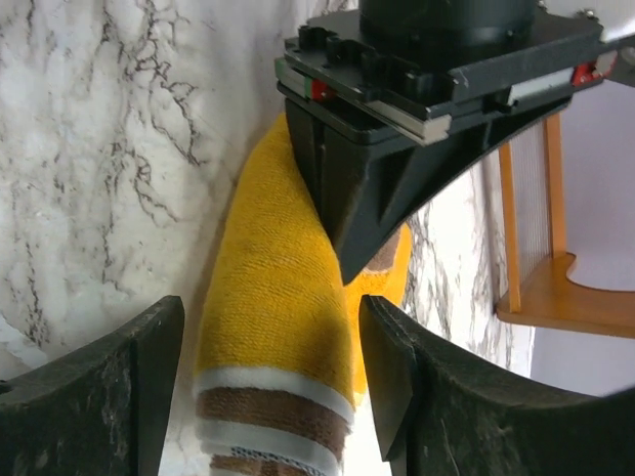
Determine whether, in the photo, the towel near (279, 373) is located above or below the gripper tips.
below
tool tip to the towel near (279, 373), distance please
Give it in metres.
0.024 metres
